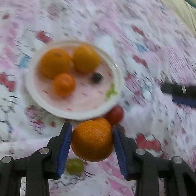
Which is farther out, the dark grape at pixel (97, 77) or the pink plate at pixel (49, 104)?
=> The dark grape sits farther back.
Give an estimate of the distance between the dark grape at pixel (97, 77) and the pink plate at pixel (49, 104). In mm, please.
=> Estimated: 115 millimeters.
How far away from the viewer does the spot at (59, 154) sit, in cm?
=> Maybe 7.6 centimeters.
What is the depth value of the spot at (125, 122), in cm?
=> Estimated at 25.6 centimeters.
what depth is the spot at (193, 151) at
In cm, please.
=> The camera is 24.9 centimeters from the spot at (193, 151).
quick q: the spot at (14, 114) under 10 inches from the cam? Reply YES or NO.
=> YES
